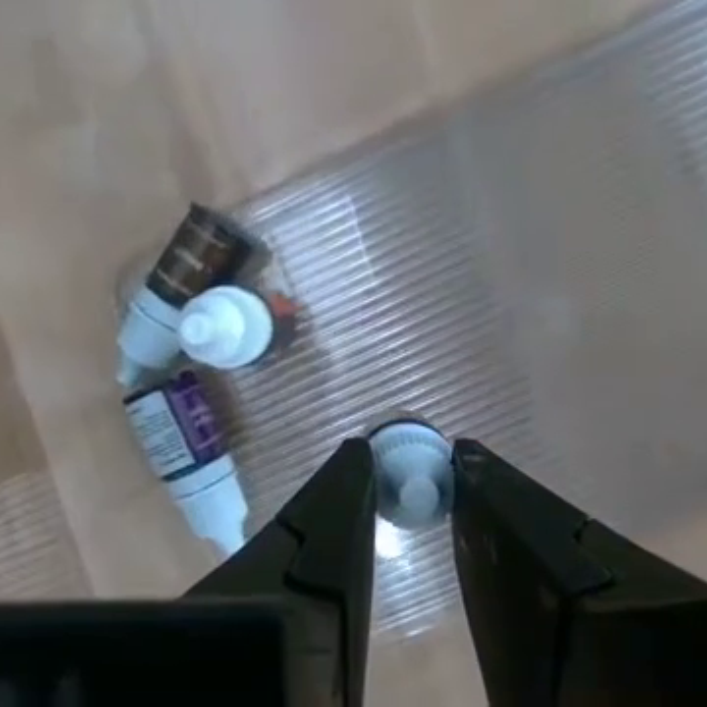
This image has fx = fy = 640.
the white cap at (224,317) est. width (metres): 0.02
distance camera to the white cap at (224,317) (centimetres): 15
